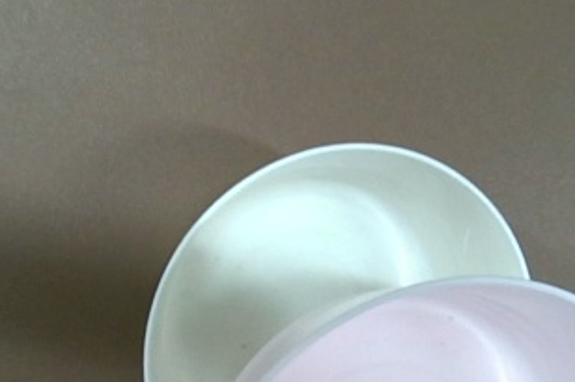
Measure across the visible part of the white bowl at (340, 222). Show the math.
True size ≈ 12.5 cm
Edge pixels: (146, 379), (463, 179)
Size in pixels = √((463 − 146)² + (379 − 179)²) = 375 px
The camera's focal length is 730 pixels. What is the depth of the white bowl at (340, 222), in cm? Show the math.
Depth = focal length × true size ÷ size in pixels = 730 × 12.5 ÷ 375 = 24.3 cm
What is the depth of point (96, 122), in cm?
22.0
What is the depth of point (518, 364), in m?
0.190
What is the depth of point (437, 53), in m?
0.242
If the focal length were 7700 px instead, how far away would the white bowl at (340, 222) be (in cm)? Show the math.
Depth = focal length × true size ÷ size in pixels = 7700 × 12.5 ÷ 375 = 256.7 cm
